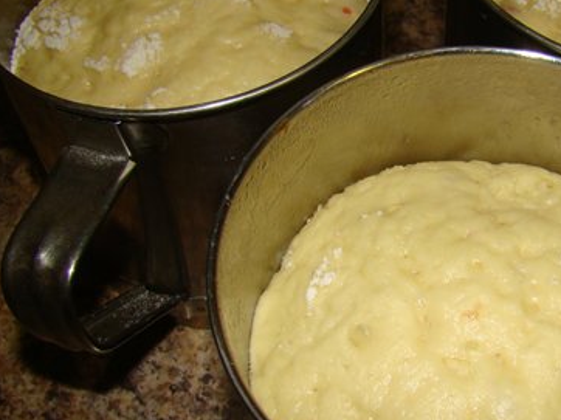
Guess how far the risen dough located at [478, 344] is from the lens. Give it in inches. 14.7
